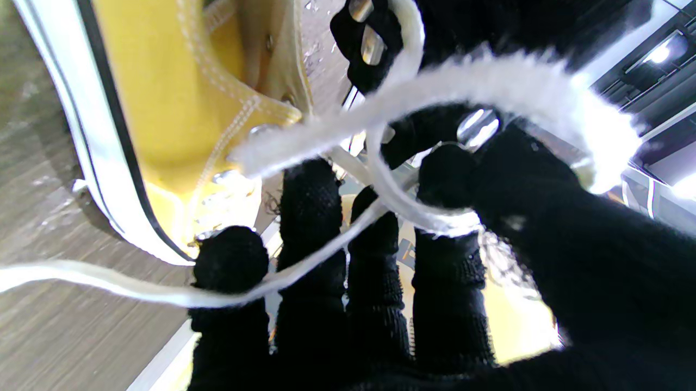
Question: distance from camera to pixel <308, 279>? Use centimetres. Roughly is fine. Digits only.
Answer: 10

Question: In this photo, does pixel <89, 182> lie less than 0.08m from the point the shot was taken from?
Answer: no

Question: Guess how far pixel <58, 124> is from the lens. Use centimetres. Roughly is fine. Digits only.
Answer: 10

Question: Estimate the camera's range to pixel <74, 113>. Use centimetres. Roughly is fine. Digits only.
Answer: 10

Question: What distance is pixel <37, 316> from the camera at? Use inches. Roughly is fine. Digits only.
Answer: 6

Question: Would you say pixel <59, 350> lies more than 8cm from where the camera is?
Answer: yes

